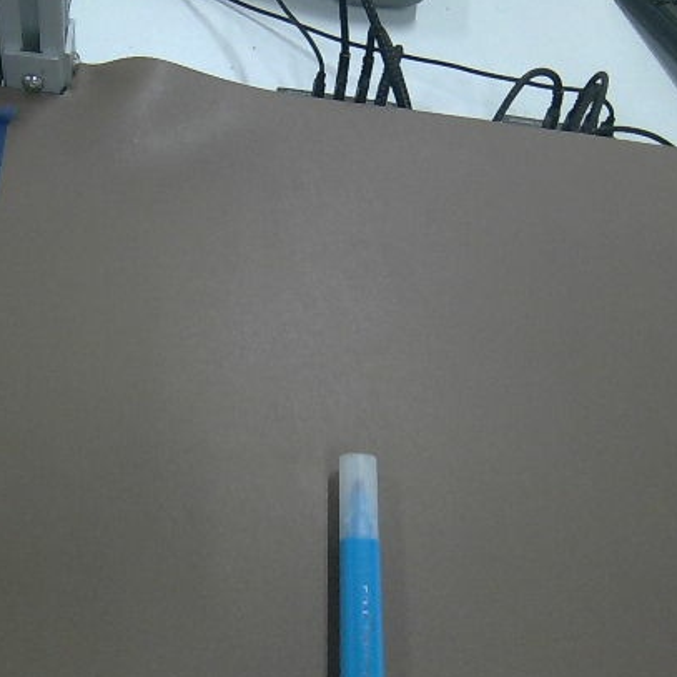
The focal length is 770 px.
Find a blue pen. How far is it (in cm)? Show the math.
Position in the image: (361, 553)
Endpoints: (339, 603), (381, 602)
Apparent size = sqrt((381 - 339)^2 + (603 - 602)^2) = 42 px
Physical size ≈ 1.5 cm
Depth = focal length * physical size / apparent size = 770 * 1.5 / 42 = 27.5 cm
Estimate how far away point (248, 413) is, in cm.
32.7
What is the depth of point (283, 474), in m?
0.32
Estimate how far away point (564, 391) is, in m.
0.36
